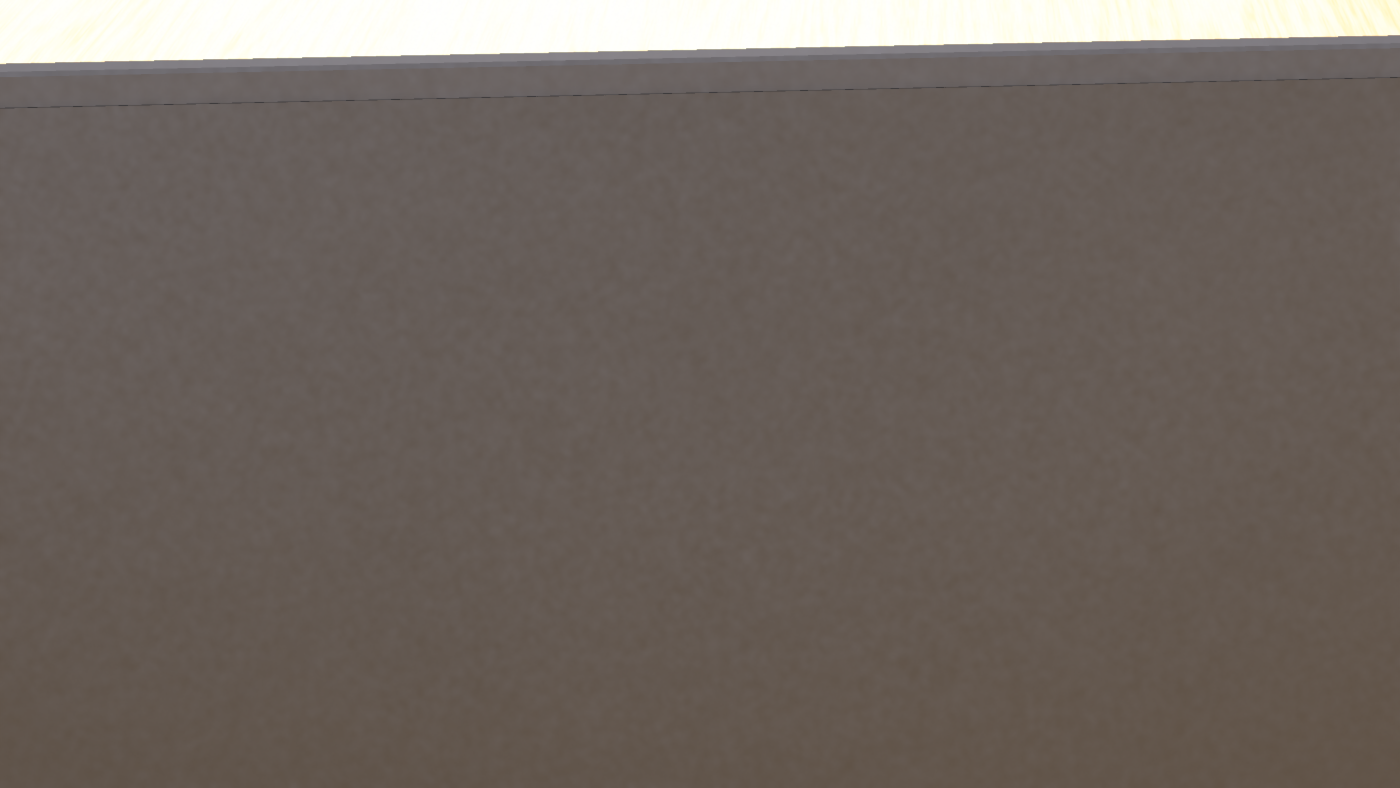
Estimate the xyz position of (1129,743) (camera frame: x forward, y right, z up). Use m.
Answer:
(0.776, 0.127, -0.103)

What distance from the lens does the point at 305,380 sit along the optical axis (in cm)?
69.1

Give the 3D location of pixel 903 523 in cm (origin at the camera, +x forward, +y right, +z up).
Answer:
(73.2, 5.7, -3.6)

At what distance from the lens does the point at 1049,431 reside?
723mm

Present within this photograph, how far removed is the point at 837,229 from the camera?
688mm

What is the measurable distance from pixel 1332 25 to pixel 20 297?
5.405 feet

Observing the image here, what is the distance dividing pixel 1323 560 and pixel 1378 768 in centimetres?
7.9

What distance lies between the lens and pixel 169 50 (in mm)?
2040

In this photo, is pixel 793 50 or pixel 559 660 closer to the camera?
pixel 793 50

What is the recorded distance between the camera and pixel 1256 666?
76.8 centimetres

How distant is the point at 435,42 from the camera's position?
6.782ft

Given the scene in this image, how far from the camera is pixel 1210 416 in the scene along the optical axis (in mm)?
727

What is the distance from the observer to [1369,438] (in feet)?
2.415

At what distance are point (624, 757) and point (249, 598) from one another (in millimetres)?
119

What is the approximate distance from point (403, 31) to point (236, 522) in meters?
1.421

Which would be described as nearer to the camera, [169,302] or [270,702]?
[169,302]

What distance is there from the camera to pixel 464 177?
67.0cm

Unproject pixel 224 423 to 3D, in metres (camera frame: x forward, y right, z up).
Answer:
(0.694, -0.125, -0.008)

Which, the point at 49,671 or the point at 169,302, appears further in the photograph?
the point at 49,671

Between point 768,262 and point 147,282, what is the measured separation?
16.0cm

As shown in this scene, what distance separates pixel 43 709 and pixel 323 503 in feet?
0.332
